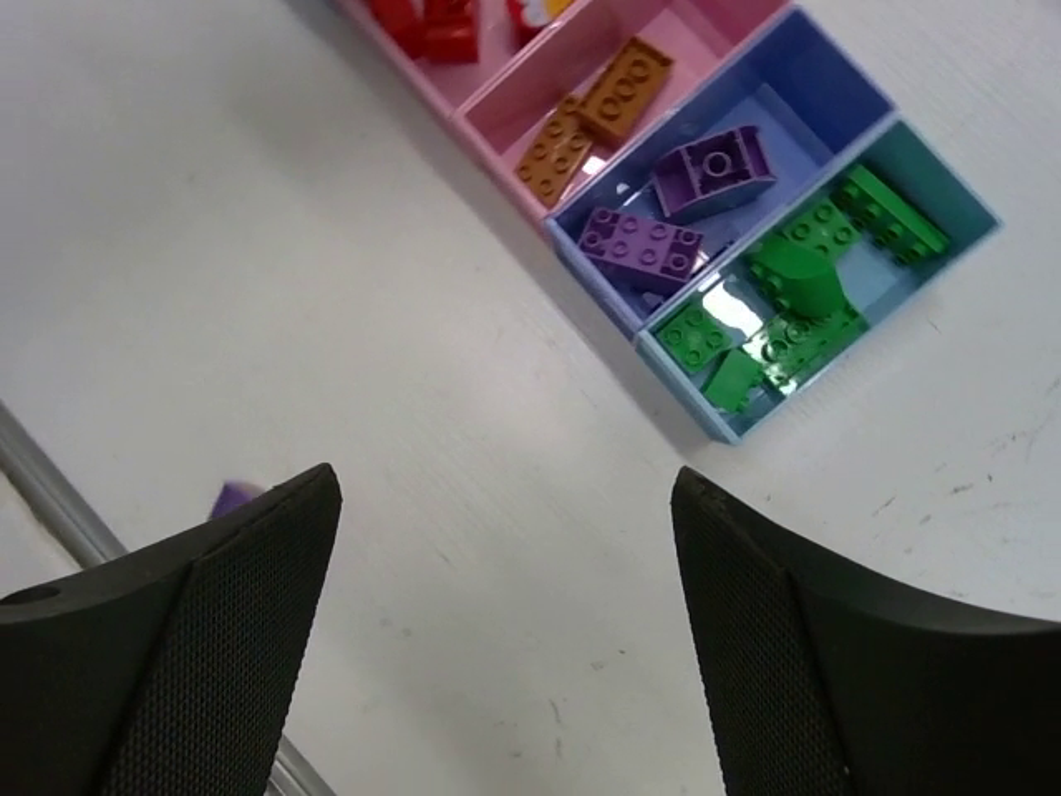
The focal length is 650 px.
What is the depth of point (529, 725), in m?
0.40
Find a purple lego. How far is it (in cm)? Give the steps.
Position in the image: (650, 256)
Endpoints: (582, 236), (694, 268)
Apparent span = √((694 - 582)² + (268 - 236)²) = 116 px
Actual span ≈ 6.3 cm
Distance = focal length · actual span / apparent span = 650 · 6.3 / 116 = 35.3 cm
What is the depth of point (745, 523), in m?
0.11
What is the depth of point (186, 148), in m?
0.43
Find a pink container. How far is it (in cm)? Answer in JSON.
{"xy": [494, 100], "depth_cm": 34.8}
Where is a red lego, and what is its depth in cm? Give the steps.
Position in the image: (451, 40)
Endpoints: (426, 31), (476, 31)
Apparent span = 476 - 426 = 50 px
Actual span ≈ 3.1 cm
Distance = focal length · actual span / apparent span = 650 · 3.1 / 50 = 40.3 cm
